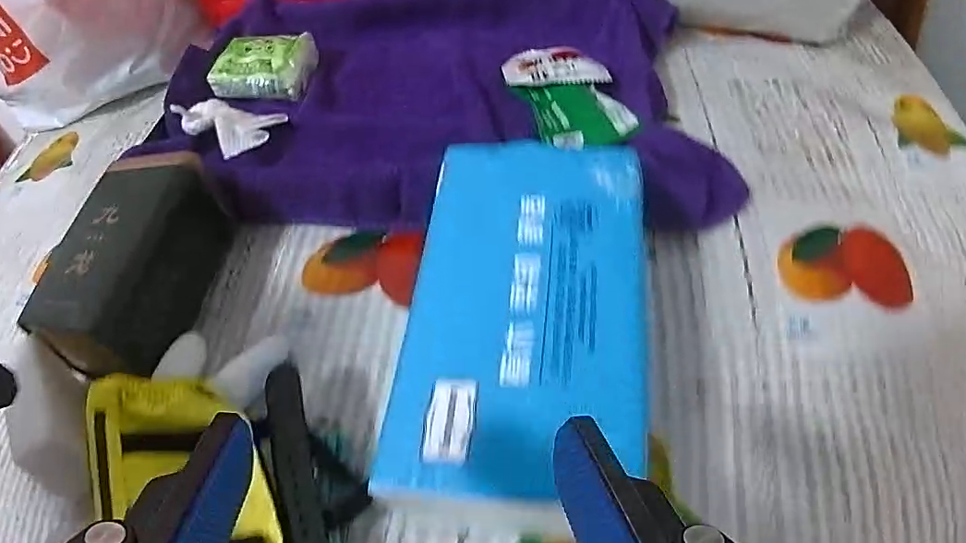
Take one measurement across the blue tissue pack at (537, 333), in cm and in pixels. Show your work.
True size ≈ 8.4 cm
Edge pixels: (409, 317), (647, 347)
Size in pixels = √((647 - 409)² + (347 - 317)²) = 240 px
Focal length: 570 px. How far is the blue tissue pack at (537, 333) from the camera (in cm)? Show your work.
Distance = focal length × true size / size in pixels = 570 × 8.4 / 240 = 19.9 cm
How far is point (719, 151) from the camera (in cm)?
28.5
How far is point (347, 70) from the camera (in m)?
0.411
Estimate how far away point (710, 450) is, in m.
0.198
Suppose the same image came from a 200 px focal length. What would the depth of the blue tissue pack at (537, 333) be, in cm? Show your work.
Distance = focal length × true size / size in pixels = 200 × 8.4 / 240 = 7.0 cm
